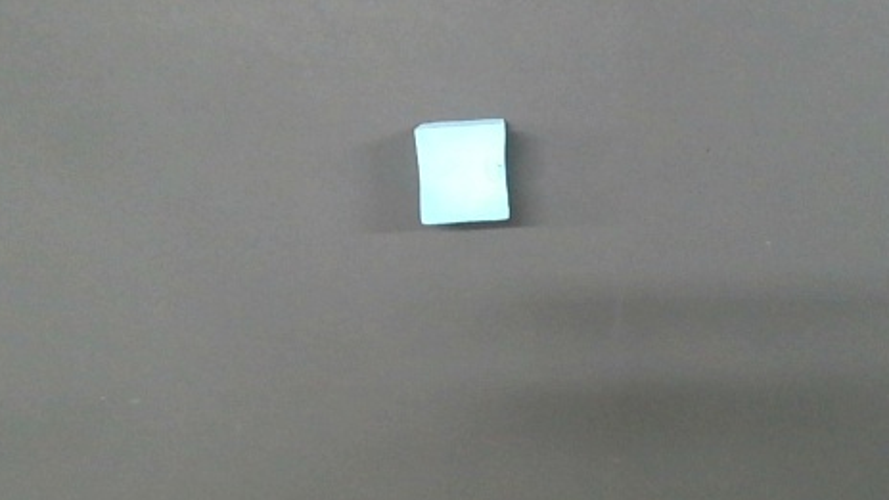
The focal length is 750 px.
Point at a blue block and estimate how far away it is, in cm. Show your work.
Location: (462, 154)
Endpoints: (459, 120), (465, 222)
Size in the image = √((465 − 459)² + (222 − 120)²) = 102 px
True size ≈ 6.5 cm
Depth = focal length × true size ÷ size in the image = 750 × 6.5 ÷ 102 = 47.8 cm
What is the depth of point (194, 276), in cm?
55.5
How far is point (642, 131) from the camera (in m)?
0.52
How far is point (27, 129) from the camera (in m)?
0.53
